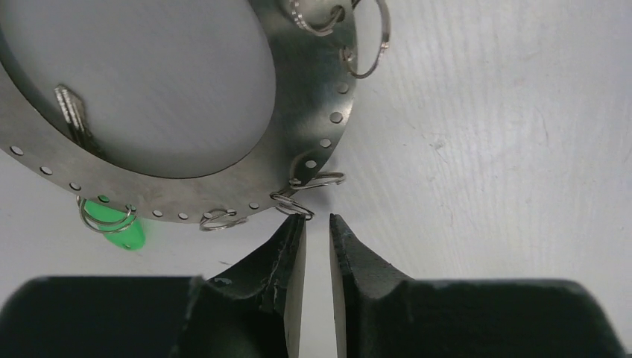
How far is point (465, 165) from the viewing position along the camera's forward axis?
14.1 cm

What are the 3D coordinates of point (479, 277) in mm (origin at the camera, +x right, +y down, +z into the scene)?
(101, 60, 203)

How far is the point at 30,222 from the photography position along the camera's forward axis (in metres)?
0.17

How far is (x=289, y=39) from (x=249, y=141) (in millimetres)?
48

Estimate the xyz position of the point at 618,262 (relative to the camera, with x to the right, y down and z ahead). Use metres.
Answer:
(0.177, 0.048, 0.190)

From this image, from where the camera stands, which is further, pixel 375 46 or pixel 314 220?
pixel 314 220

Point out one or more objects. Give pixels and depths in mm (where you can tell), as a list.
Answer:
- small split ring (292, 204)
- keyring (385, 46)
- silver key blade (68, 110): 119 mm
- green tag (125, 235): 166 mm

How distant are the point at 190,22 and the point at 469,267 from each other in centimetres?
19.2

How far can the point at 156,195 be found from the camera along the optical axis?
0.15 m

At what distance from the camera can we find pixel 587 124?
125 mm

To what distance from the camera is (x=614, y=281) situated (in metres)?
0.20

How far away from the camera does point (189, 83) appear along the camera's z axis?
0.12 meters

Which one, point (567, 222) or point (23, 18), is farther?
point (567, 222)

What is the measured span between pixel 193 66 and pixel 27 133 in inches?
2.75

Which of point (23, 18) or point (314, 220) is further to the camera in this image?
point (314, 220)

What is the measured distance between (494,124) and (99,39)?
145 millimetres

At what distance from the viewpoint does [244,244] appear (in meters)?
0.18

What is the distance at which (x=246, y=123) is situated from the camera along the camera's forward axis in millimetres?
127
